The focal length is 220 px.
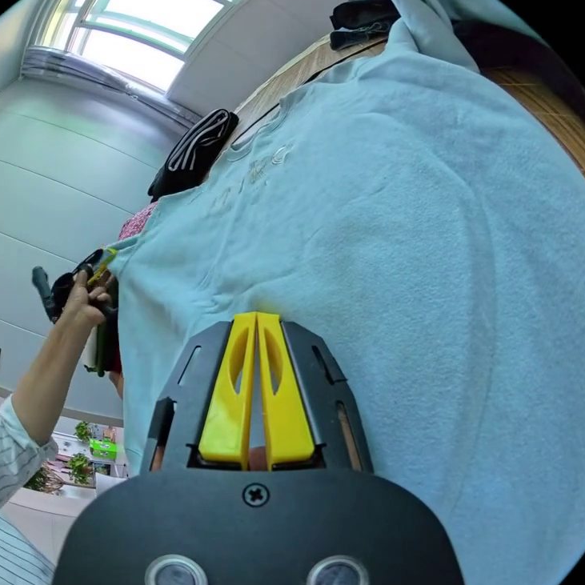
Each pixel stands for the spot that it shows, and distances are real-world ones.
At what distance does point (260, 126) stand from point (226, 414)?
673 millimetres

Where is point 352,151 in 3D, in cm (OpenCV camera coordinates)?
(6.7, -15.1, 21.6)

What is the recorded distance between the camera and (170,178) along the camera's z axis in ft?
2.371

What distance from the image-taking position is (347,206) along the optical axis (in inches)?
7.35

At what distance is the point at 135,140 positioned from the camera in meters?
1.684

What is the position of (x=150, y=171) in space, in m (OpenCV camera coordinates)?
(-1.363, -1.278, 1.806)

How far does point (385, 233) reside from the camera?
15.2 centimetres

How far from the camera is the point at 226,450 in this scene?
53 millimetres

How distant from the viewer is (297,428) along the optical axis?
6.3 cm

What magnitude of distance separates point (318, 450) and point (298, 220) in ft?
0.696

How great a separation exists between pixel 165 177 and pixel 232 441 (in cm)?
94.5

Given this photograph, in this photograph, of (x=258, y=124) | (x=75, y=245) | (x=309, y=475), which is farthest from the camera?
(x=75, y=245)

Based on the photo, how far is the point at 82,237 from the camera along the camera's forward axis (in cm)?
130.1

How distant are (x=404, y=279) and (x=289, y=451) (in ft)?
0.373

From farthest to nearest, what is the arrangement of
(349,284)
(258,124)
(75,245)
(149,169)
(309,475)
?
(149,169) → (75,245) → (258,124) → (349,284) → (309,475)

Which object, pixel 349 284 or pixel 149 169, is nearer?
pixel 349 284

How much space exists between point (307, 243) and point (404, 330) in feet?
0.391

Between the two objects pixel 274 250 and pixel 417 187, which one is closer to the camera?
pixel 417 187

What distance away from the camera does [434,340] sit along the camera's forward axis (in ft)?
0.335

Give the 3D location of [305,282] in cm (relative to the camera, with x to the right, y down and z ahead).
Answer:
(1.0, -0.8, 18.2)

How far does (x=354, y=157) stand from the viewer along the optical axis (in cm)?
20.9

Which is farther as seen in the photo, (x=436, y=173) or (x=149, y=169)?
(x=149, y=169)

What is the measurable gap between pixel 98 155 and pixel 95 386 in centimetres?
213.4
